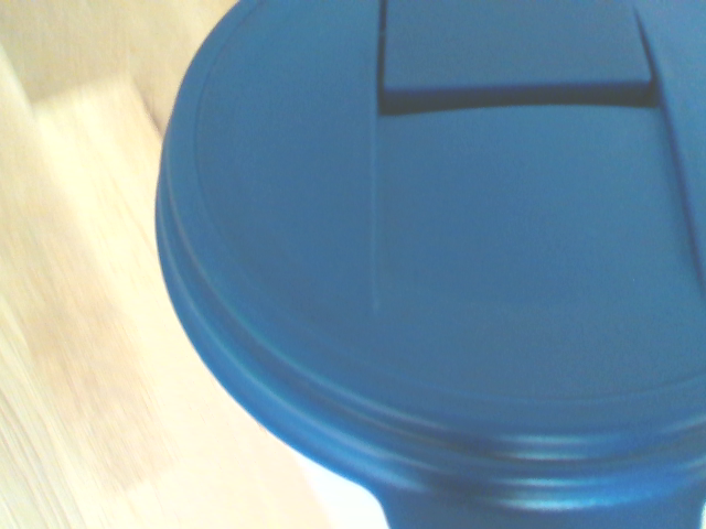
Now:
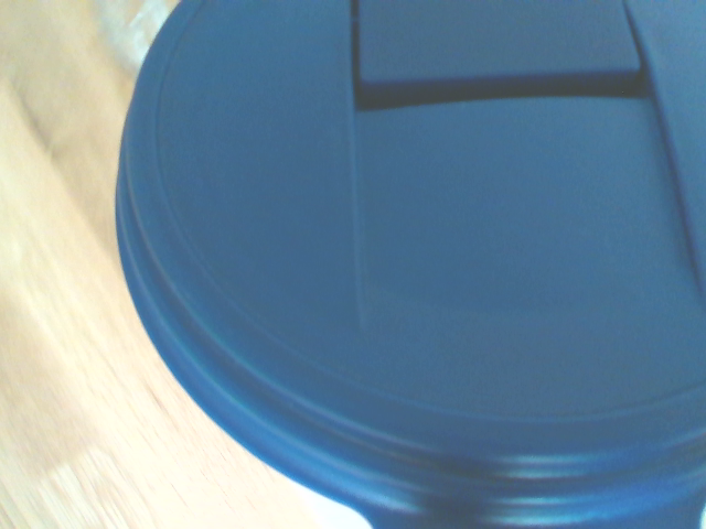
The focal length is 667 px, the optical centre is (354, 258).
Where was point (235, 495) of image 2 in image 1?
out of view
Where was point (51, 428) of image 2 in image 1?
[142, 450]
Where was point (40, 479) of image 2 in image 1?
[122, 511]
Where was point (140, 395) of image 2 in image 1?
[247, 422]
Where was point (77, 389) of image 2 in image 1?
[177, 408]
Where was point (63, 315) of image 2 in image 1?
[171, 321]
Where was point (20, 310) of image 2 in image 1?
[124, 309]
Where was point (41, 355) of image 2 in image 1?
[141, 364]
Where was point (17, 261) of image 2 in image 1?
[126, 253]
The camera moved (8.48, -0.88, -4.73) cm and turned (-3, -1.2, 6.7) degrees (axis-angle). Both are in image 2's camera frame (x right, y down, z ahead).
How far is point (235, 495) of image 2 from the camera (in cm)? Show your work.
Same point in image 1: out of view, so can't triangulate
Depth ≈ 38.2 cm
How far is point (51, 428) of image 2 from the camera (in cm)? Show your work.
Same point in image 1: (142, 450)
Lens distortion: small
Without the rotation = (142, 450) rotated by (3, 1.2, -6.7) degrees = (181, 434)
Disparity in x = 181 - 51 = 130 px
Pixels from centre = 181 - 354 = -173 px
Depth = (focal length × move right - pixels from centre × move ahead) / disparity = (667 × 8.48 - (-173) × (-4.73)) / 130 = (5656.16 - 818.29) / 130 = 4837.87 / 130 = 37.2 cm
